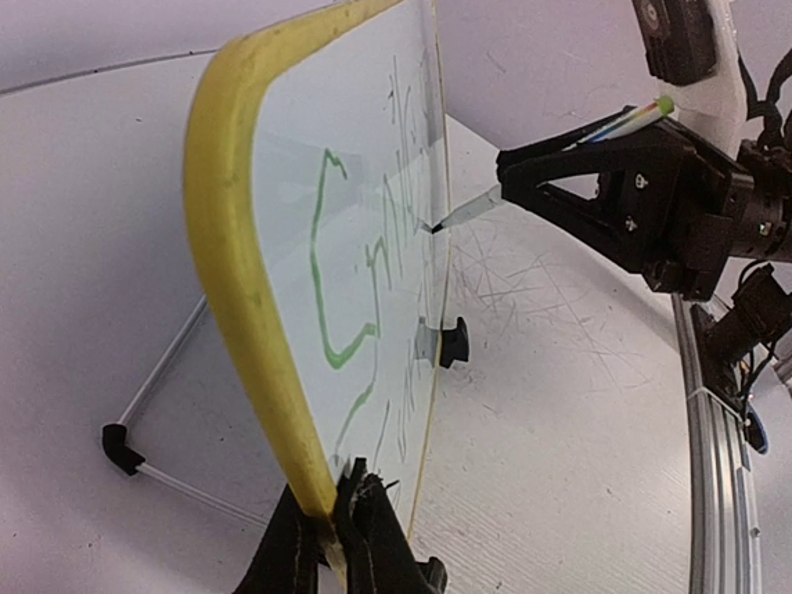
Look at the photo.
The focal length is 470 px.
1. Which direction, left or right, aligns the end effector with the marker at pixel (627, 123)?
Easy: right.
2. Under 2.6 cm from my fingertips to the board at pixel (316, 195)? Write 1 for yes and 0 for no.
0
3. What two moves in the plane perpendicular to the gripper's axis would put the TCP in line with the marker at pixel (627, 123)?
Shift 0.133 m to the right and 0.062 m up.
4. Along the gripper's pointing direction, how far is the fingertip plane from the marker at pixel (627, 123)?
Roughly 0.129 m ahead of the tips.
